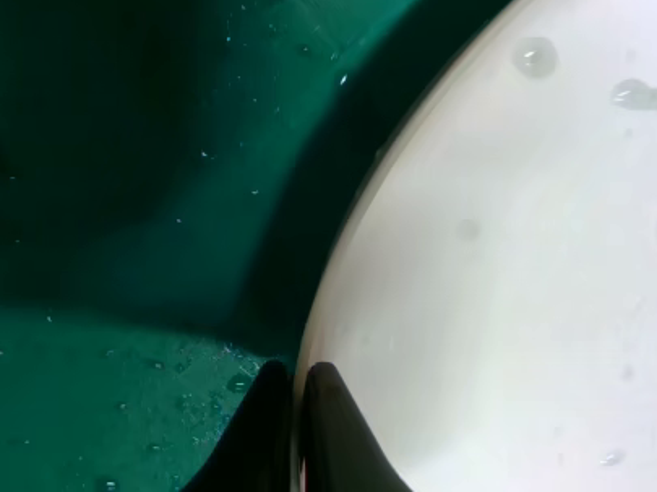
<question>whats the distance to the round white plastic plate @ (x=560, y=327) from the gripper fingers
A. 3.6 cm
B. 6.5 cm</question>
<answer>B</answer>
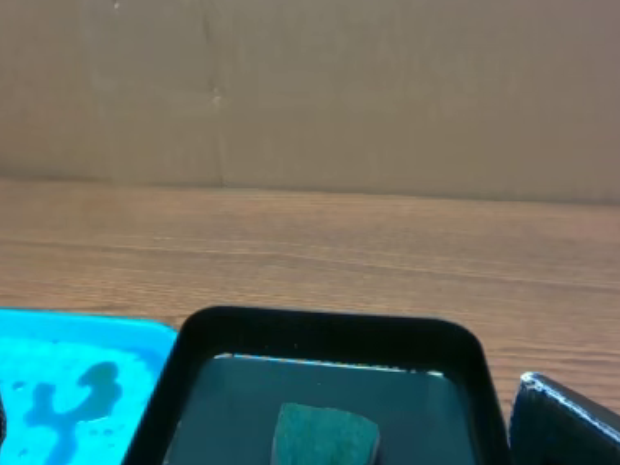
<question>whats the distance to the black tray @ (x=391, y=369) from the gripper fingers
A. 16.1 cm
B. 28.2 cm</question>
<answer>B</answer>
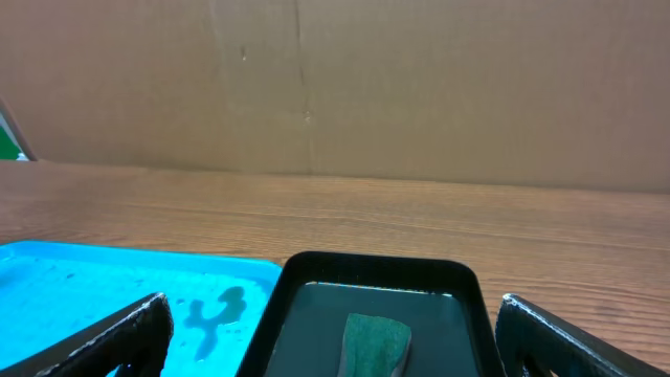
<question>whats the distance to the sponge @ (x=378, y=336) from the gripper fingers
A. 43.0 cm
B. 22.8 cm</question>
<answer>B</answer>
